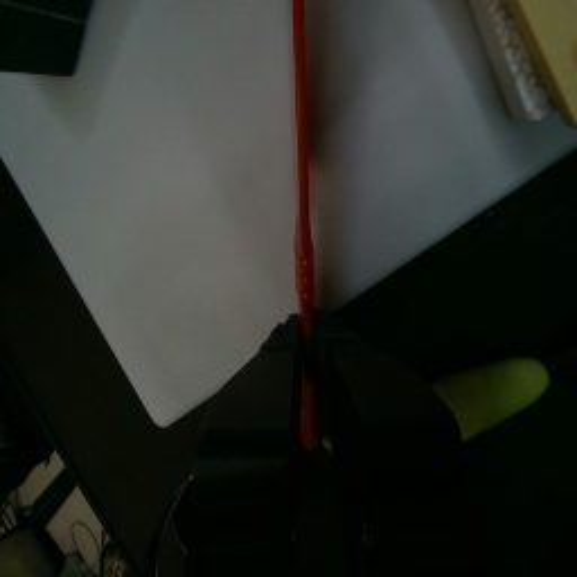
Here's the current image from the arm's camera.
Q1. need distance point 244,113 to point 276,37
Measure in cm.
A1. ~2.3 cm

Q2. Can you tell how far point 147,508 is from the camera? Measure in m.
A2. Estimated at 0.224 m.

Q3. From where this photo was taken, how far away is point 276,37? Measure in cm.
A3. It's about 12.4 cm away.

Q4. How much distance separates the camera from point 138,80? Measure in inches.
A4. That's 5.8 in.

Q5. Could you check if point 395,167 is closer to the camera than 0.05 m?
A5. No.

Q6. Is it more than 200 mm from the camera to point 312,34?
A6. No.

